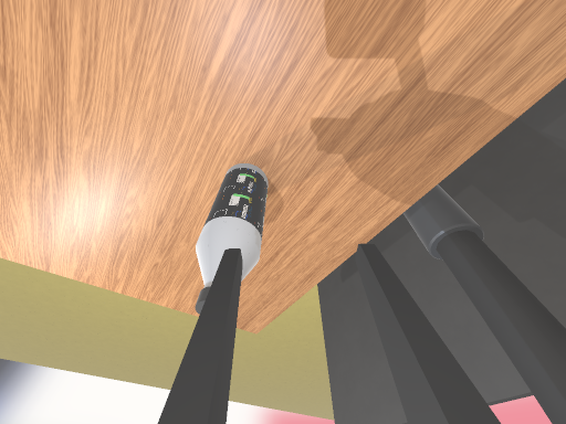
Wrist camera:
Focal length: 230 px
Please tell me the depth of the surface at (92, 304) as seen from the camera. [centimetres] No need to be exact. I'd say 217 centimetres.
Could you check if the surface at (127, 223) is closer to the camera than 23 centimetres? No
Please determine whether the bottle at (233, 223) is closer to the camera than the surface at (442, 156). Yes
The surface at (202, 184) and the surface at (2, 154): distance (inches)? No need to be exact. About 11 inches.
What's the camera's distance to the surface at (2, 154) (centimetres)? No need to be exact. Somewhere near 34 centimetres.
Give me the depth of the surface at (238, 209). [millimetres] 253 millimetres.
